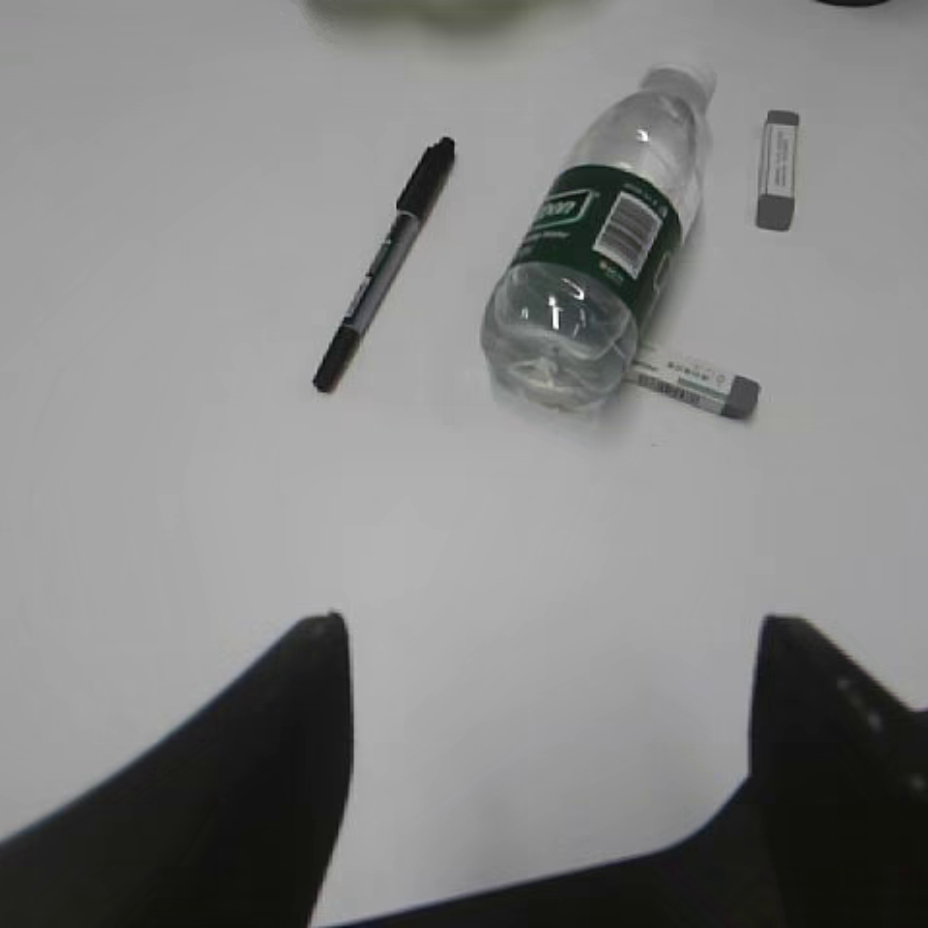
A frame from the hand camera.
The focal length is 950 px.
Operator: Moving the pen at (385, 260) horizontally to reach the bottle at (600, 271): right or left?
(A) right (B) left
Robot: (A) right
Operator: I need to know whether the bottle at (600, 271) is too wide for fingers that open to 10 centimetres. Is it?
(A) Yes (B) No
Robot: (B) No
